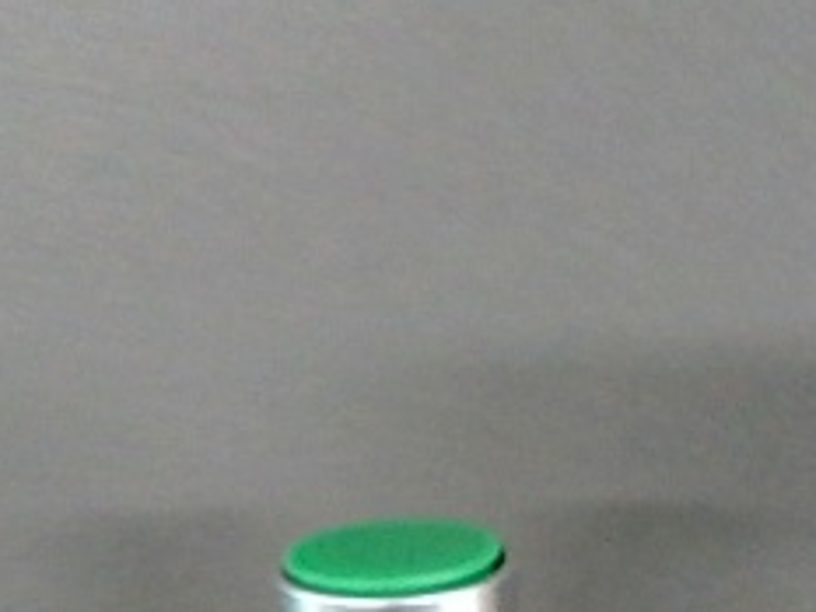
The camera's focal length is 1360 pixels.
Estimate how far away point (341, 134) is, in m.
0.205
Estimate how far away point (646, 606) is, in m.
0.222
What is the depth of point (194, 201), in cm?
20.7
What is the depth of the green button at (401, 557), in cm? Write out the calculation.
True size: about 2.4 cm
Endpoints: (285, 557), (502, 557)
Size in pixels = 502 - 285 = 217 px
Distance from the camera = focal length * true size / size in pixels = 1360 * 2.4 / 217 = 15.0 cm
